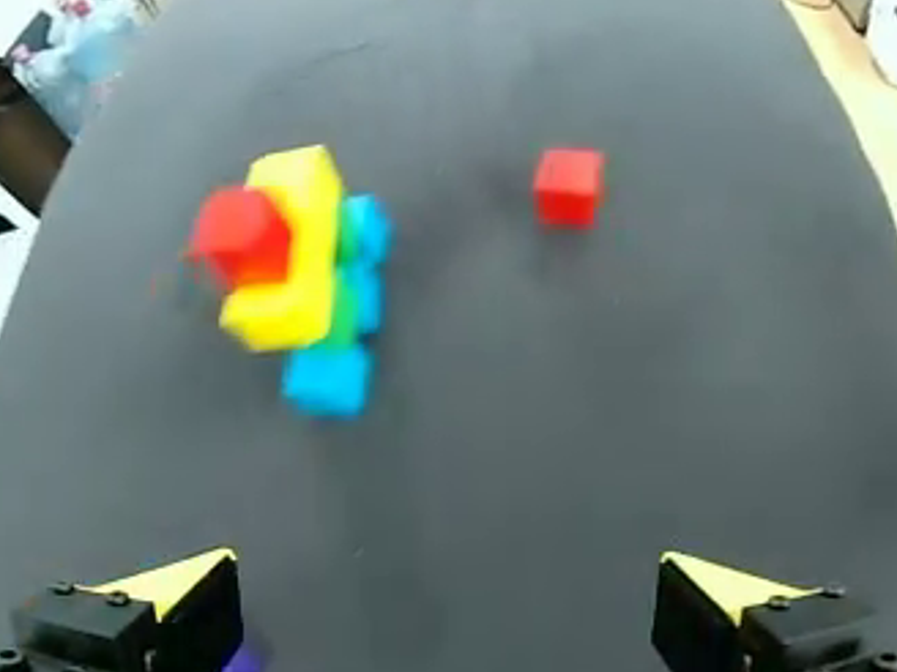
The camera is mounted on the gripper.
Question: Measuring in pixels up from the bottom edge of the photo, is the yellow cube at pixel (288, 312) at a greater height than the red cube at pixel (567, 181)?
[1] yes [2] no
Answer: 2

Question: Which of the yellow cube at pixel (288, 312) or the red cube at pixel (567, 181) has the larger y coordinate if y increases downward in the image?
[1] the yellow cube [2] the red cube
Answer: 1

Question: In photo terms, if a rope tied to the yellow cube at pixel (288, 312) is pulled leftwards, does the yellow cube at pixel (288, 312) move toward the centre or away from the centre?
[1] toward the centre [2] away from the centre
Answer: 2

Question: For the yellow cube at pixel (288, 312) to have a larger x coordinate than the red cube at pixel (567, 181), which way must the x-axis increase across the image: left or right?
[1] right [2] left
Answer: 2

